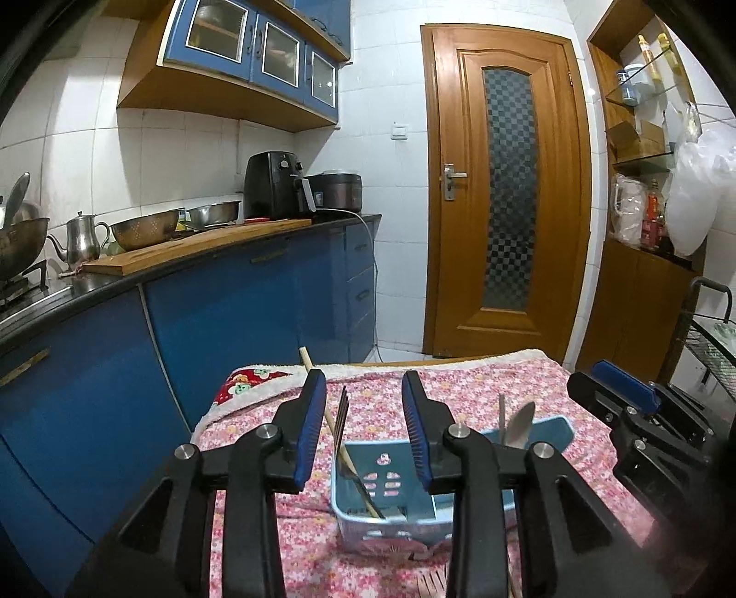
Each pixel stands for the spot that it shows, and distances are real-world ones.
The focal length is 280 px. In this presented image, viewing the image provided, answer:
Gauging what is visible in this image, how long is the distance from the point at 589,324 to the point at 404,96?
151.1 centimetres

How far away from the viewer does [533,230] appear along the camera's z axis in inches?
47.21

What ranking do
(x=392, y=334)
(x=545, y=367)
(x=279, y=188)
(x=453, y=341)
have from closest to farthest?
(x=545, y=367) → (x=279, y=188) → (x=453, y=341) → (x=392, y=334)

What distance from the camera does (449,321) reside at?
1.482 meters

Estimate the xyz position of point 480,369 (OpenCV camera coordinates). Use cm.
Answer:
(18.5, 10.1, 42.9)

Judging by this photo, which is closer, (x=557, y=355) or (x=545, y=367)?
(x=545, y=367)

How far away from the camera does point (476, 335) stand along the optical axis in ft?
4.782

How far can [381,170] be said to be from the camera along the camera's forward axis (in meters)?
1.371

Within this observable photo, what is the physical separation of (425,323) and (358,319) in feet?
1.342

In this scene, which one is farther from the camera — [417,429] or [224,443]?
[224,443]

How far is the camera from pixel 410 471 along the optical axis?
19.9 centimetres

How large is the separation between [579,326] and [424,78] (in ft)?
5.106

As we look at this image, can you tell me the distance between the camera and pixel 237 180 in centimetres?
112.3

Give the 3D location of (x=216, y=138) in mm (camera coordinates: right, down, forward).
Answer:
(-654, -733, 938)

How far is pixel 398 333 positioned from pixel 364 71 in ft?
5.116

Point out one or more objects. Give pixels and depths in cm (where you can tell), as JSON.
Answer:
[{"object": "spoon", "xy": [522, 425], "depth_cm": 17.4}, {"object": "wooden door", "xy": [506, 183], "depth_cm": 116.2}, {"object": "black wire rack", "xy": [712, 340]}, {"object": "light blue utensil basket", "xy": [554, 425], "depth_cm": 19.1}, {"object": "wooden chopstick", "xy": [331, 422]}, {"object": "pink floral cloth", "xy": [483, 382], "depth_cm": 41.3}]

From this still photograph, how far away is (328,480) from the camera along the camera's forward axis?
26.0 cm

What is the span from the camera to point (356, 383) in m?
0.417
